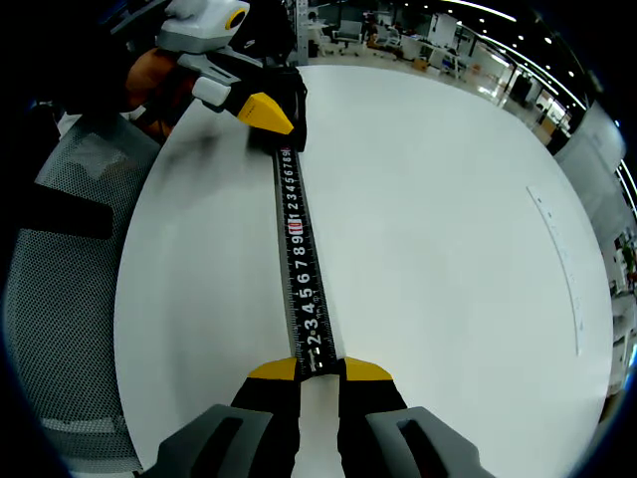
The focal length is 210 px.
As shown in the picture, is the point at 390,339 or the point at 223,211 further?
the point at 223,211

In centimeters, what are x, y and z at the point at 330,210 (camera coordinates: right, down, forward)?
(0.8, -3.5, 17.3)

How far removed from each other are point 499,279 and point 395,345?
0.430ft

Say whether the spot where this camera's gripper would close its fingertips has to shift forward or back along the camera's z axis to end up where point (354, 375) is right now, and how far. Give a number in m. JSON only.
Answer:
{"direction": "back", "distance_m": 0.042}

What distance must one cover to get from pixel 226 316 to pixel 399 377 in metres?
0.130

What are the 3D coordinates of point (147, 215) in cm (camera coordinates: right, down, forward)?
(-19.4, -4.2, 17.3)

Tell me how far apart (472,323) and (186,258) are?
24.7 centimetres

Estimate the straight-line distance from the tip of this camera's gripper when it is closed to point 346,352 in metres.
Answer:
0.014

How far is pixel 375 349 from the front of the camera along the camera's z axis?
129 mm

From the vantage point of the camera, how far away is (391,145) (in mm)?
216

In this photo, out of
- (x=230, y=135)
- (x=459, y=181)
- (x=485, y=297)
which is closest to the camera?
(x=485, y=297)

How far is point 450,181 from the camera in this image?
198mm

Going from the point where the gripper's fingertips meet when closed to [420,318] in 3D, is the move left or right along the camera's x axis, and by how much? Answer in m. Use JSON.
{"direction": "right", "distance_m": 0.069}

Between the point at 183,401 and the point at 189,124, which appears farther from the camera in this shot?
the point at 189,124

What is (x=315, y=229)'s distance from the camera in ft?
0.543

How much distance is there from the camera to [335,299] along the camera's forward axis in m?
0.143

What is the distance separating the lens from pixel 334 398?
115 mm

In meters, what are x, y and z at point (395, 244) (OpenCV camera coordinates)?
(0.060, -0.007, 0.162)

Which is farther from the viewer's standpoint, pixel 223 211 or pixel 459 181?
pixel 459 181

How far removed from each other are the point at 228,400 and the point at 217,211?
0.158m

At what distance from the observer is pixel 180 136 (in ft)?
0.780

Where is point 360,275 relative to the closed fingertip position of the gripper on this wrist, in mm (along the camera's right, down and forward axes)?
(25, -46, 26)

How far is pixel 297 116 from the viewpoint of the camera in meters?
0.174

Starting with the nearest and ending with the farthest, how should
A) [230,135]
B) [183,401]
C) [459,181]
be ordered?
[183,401], [459,181], [230,135]

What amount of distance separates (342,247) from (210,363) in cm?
13.3

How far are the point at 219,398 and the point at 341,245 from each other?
0.149 meters

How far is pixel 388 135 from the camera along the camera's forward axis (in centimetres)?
22.6
